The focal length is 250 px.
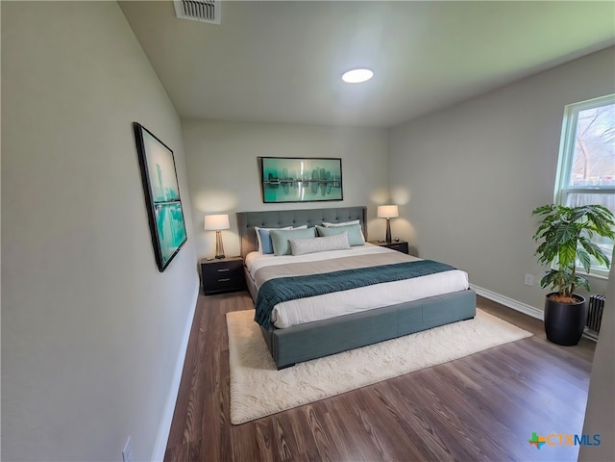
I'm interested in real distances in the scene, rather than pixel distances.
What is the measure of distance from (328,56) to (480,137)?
2305mm

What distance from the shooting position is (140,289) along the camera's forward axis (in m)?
1.39

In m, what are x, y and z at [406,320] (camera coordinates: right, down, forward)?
(0.94, 0.84, 2.41)

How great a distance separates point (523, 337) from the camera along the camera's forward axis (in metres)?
2.40

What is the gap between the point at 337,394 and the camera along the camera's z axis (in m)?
1.81

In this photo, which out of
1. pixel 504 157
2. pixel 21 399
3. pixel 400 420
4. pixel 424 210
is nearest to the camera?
pixel 21 399

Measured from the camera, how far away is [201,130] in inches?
148

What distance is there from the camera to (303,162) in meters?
4.25

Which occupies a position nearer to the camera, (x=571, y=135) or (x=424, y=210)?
(x=571, y=135)

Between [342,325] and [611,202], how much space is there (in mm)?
2601

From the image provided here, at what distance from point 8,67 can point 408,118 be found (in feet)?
14.5

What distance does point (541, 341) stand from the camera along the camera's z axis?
2340 mm

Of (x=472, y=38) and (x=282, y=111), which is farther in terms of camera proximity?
(x=282, y=111)

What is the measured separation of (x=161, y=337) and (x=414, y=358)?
1971 millimetres

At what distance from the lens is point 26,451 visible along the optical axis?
1.94 ft

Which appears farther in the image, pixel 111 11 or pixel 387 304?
pixel 387 304

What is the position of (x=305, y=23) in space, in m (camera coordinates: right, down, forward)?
(-0.02, -1.36, 1.66)

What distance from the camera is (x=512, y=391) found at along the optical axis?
1788 millimetres

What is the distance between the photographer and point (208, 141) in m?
3.81

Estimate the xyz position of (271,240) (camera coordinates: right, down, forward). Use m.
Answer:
(-0.53, 0.14, 3.75)

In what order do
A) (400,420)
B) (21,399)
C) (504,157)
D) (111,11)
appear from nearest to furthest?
1. (21,399)
2. (111,11)
3. (400,420)
4. (504,157)

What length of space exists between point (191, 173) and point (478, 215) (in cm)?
403

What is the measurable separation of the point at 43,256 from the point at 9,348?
0.81ft
